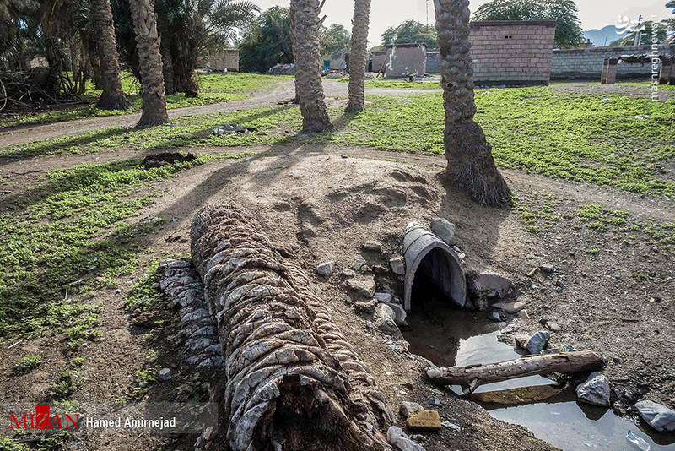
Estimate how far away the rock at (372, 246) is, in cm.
621.9
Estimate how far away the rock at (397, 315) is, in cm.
555.9
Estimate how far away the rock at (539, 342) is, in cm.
516.0
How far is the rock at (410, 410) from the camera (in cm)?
365.0
